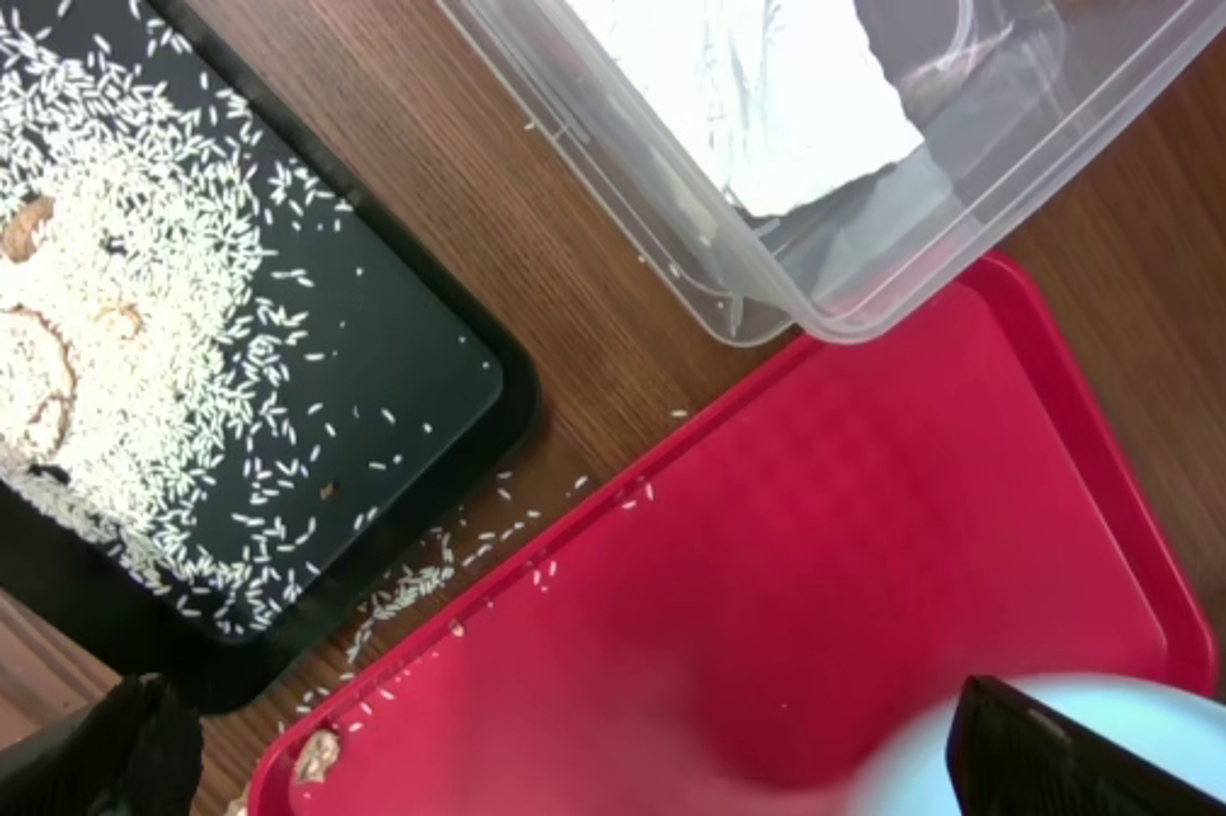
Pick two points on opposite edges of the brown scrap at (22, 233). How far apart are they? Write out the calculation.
Real size ≈ 2.5 cm
Edges: (10, 259), (40, 198)
Size in pixels = √((40 − 10)² + (259 − 198)²) = 68 px
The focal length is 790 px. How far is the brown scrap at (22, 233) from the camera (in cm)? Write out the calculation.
Depth = focal length × real size / size in pixels = 790 × 2.5 / 68 = 29.0 cm
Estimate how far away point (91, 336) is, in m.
0.291
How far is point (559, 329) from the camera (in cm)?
32.2
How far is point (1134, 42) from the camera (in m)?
0.243
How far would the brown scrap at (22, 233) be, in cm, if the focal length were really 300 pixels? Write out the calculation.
Depth = focal length × real size / size in pixels = 300 × 2.5 / 68 = 11.0 cm
